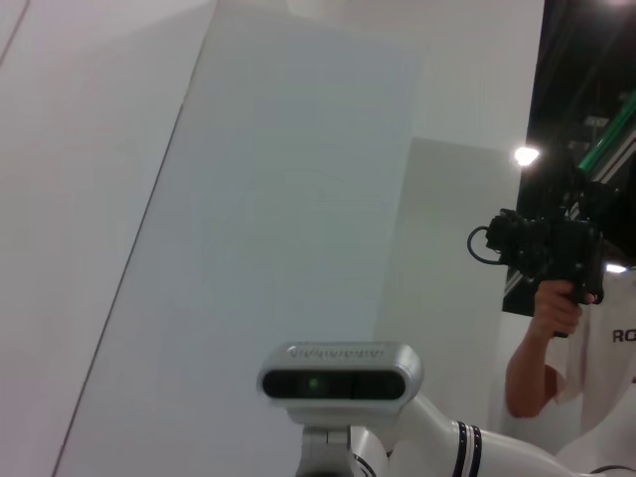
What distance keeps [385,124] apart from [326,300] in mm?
328

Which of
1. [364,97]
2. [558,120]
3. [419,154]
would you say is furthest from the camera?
[558,120]

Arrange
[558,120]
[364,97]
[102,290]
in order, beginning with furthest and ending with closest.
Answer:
1. [558,120]
2. [364,97]
3. [102,290]

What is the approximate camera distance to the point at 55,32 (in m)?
0.651

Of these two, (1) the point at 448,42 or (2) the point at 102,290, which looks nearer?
(2) the point at 102,290

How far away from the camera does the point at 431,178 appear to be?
6.982ft

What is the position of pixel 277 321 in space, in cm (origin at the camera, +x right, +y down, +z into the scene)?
(-5.1, 12.1, 91.1)

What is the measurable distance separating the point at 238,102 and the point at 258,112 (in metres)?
0.039

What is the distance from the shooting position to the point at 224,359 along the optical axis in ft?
2.909

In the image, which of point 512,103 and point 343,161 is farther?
point 512,103

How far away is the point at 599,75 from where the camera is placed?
15.965 ft

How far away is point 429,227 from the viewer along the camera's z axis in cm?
206.5

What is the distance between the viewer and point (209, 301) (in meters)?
0.912

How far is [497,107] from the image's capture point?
88.87 inches

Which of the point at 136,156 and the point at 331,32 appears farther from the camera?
the point at 331,32

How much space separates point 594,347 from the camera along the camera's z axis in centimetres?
110.9

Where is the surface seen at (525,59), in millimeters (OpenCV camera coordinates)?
(819, -699, 2341)

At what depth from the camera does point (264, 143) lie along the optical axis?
3.291 feet

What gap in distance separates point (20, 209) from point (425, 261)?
154.1 cm

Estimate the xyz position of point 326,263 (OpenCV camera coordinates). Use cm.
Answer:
(2.4, 3.6, 94.7)

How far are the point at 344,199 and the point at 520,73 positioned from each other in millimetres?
1627

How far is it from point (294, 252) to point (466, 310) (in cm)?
116.3

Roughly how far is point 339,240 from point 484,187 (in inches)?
51.03
